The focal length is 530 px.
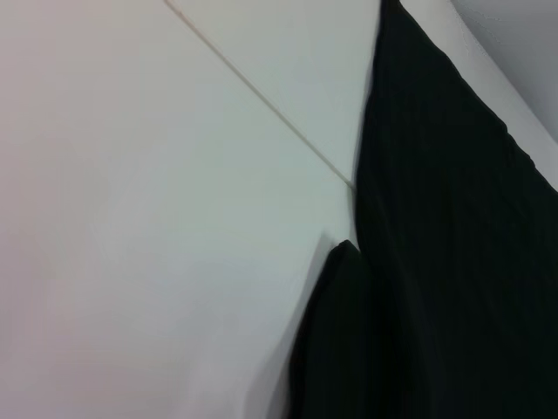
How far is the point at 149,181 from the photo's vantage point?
0.22m

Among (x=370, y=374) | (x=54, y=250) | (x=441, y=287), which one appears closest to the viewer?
(x=54, y=250)

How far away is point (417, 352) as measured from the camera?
263mm

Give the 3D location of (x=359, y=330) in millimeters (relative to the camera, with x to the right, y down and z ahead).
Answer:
(43, 59, 266)

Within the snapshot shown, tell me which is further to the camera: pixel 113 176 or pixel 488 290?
pixel 488 290

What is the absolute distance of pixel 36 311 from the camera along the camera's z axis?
16.2 centimetres

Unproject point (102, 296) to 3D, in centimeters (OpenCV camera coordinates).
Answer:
(-5.7, 2.8, 18.0)

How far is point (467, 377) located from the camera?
0.32 meters

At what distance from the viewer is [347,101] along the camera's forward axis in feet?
1.27

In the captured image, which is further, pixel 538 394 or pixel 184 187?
pixel 538 394

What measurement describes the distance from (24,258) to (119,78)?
0.324 ft

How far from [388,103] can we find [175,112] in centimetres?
22.6

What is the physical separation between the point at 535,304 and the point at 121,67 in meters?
0.39

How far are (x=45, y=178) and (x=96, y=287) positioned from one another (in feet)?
0.14

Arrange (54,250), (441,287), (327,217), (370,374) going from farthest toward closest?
(441,287) → (327,217) → (370,374) → (54,250)

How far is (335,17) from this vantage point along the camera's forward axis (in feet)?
1.45

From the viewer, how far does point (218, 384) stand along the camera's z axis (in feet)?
0.65

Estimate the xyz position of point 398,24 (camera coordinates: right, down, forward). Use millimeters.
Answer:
(126, -189, 535)

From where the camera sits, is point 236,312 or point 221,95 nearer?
point 236,312

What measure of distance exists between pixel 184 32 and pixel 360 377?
19.7cm

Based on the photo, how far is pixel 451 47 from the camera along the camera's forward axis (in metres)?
0.67

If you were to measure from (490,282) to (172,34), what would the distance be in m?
0.29

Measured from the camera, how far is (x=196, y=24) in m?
0.29
